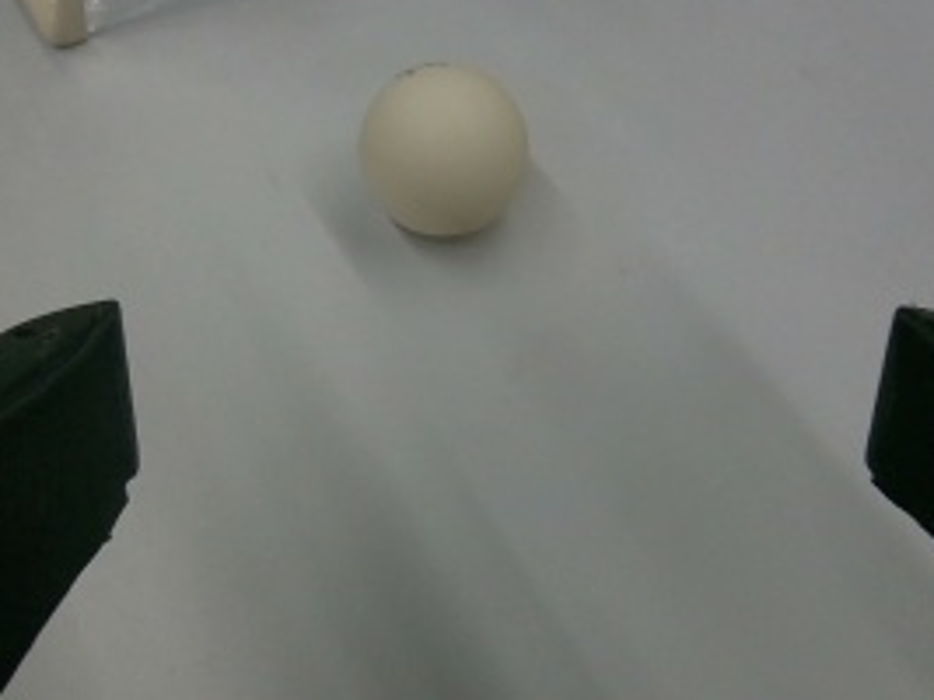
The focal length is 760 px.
The camera is separated from the ball @ (x=442, y=145) by 6 in.
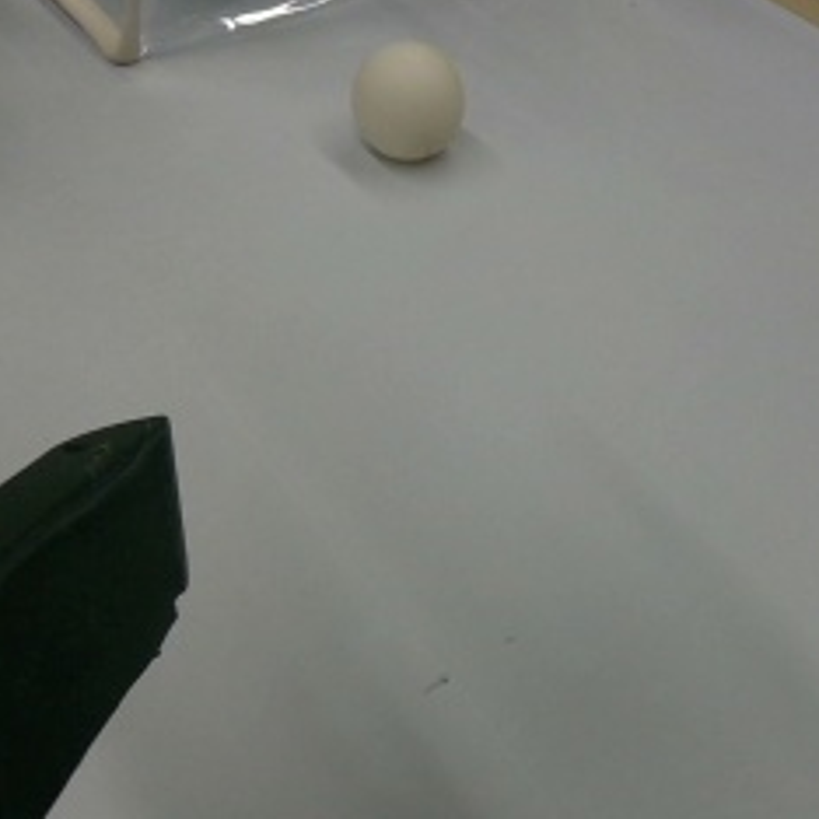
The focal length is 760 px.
The camera is separated from the ball @ (x=411, y=99) by 10 in.
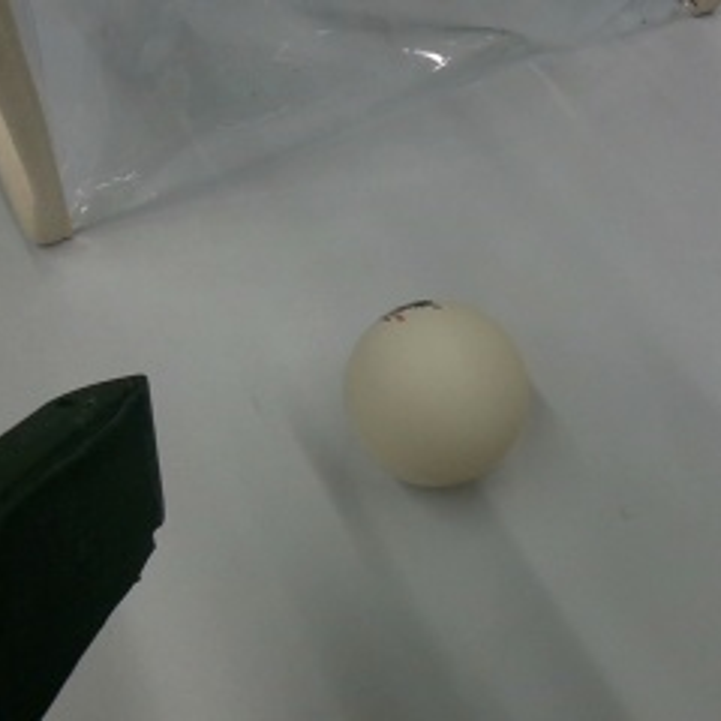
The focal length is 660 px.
The camera is separated from the bag @ (x=235, y=91) by 8 in.
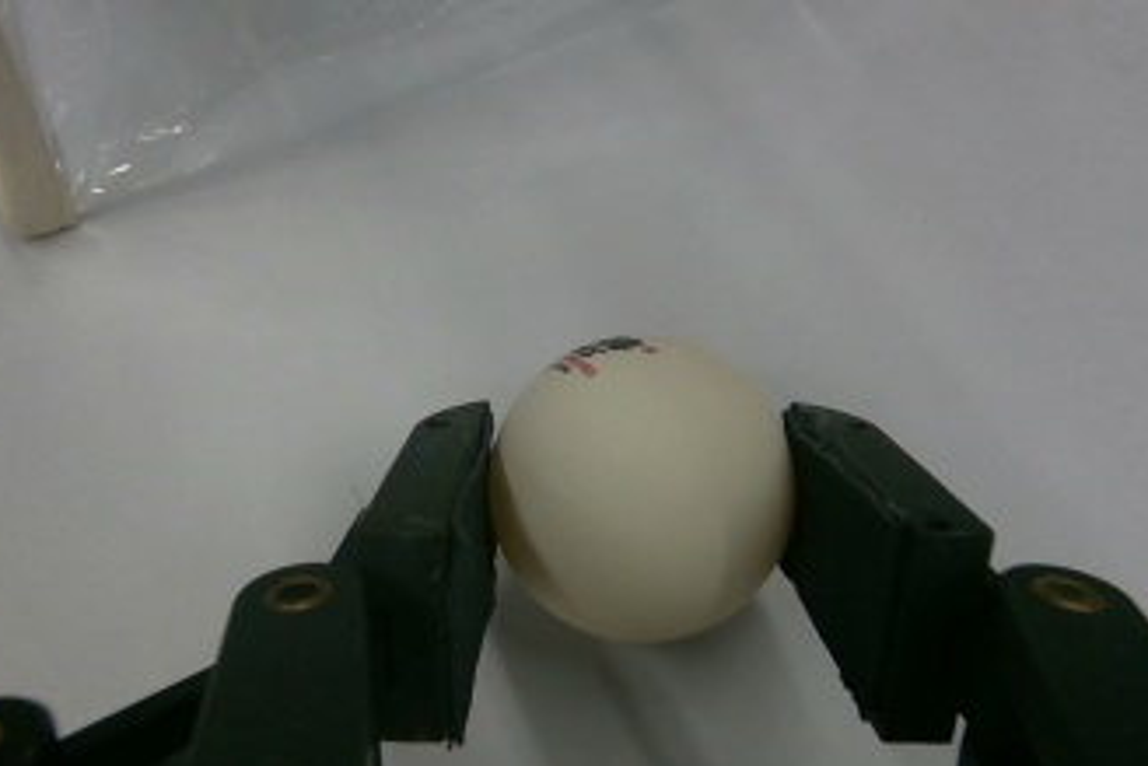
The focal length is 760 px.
The camera is separated from the small cream-white ball @ (x=642, y=484) by 3 in.
